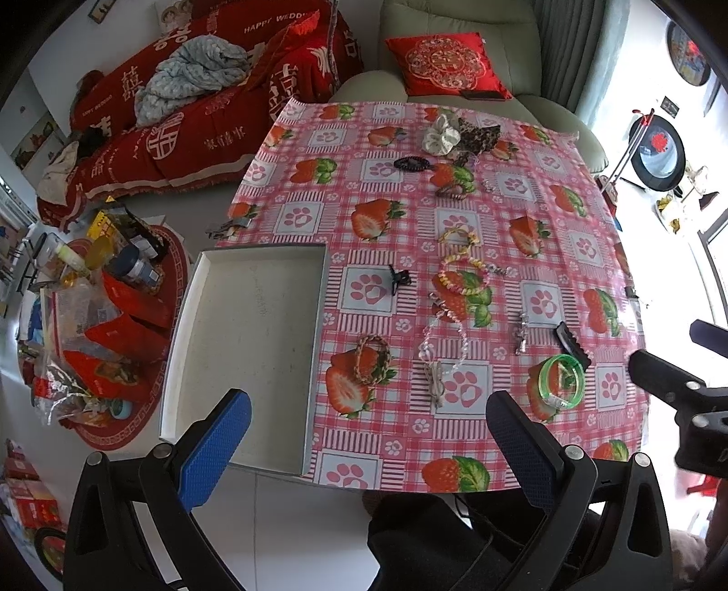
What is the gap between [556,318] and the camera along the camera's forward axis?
1.107 feet

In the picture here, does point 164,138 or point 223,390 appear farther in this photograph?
point 164,138

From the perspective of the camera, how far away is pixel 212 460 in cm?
7.5

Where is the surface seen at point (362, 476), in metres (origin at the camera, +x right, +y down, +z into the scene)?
(-0.005, 0.190, 0.282)

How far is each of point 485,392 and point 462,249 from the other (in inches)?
8.02

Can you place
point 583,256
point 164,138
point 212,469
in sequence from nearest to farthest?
1. point 212,469
2. point 583,256
3. point 164,138

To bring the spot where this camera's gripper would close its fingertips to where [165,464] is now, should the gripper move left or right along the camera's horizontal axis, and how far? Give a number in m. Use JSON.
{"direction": "left", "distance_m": 0.059}

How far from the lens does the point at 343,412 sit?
1.032 feet

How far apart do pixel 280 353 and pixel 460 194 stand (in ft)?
1.213

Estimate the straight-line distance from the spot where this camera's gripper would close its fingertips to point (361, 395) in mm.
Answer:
201

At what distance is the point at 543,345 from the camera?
0.325 metres

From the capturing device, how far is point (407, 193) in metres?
0.436

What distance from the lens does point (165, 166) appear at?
3.349 feet

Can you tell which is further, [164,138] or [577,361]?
[164,138]

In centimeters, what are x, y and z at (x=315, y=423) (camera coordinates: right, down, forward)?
(-6.2, 13.4, 31.1)

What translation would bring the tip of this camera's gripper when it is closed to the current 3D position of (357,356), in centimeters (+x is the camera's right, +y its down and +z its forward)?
(-1.1, 2.1, 20.3)

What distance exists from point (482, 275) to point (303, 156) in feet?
1.351

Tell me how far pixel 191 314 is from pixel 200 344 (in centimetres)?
4.8

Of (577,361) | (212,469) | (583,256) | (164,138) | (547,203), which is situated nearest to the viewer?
(212,469)

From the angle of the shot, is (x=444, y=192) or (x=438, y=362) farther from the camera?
(x=444, y=192)

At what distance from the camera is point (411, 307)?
1.177ft

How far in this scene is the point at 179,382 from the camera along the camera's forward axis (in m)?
0.322

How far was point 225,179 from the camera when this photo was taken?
115.5 centimetres

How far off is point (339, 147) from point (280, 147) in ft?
0.446

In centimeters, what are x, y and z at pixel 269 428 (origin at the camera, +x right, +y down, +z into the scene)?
(-11.8, 14.2, 30.3)

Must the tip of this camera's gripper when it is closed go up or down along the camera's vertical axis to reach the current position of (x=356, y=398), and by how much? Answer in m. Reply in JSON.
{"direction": "down", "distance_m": 0.070}

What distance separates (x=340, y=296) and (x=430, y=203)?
0.705 feet
